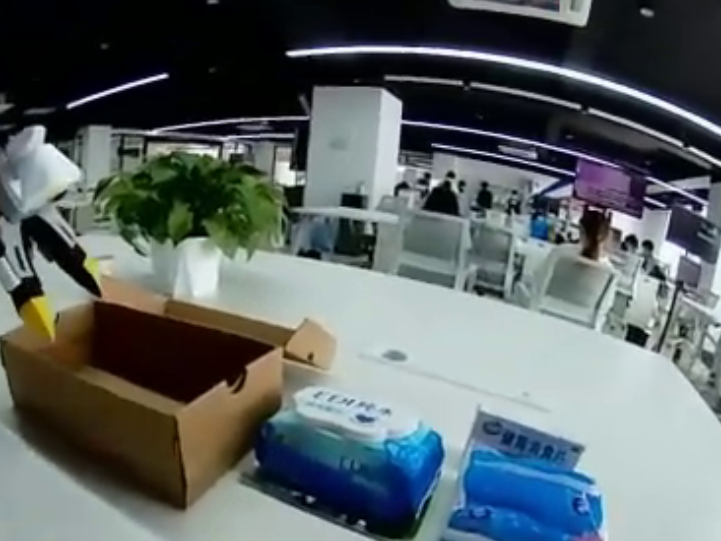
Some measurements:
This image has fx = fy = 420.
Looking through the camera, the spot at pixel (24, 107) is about 4.56 m away.
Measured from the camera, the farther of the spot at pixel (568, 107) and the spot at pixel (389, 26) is the spot at pixel (568, 107).
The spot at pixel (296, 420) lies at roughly 0.31 m from the camera.
